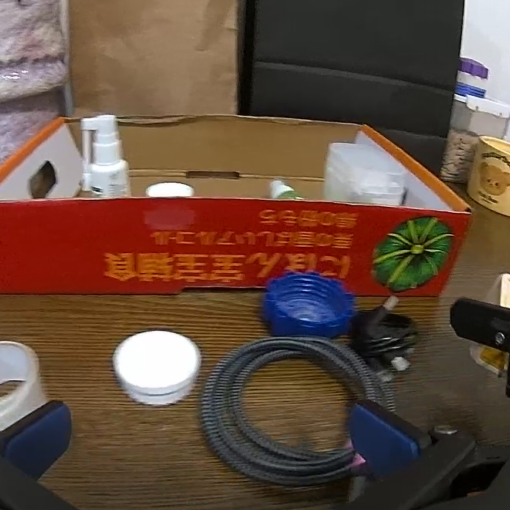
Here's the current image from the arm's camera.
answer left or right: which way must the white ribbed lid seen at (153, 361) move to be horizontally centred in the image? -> Right.
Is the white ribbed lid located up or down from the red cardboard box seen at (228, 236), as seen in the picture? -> Down.
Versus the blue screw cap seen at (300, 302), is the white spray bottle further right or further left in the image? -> Left.
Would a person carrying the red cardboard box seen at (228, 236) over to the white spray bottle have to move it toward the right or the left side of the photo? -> Left.
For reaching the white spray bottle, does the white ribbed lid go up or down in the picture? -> Up.
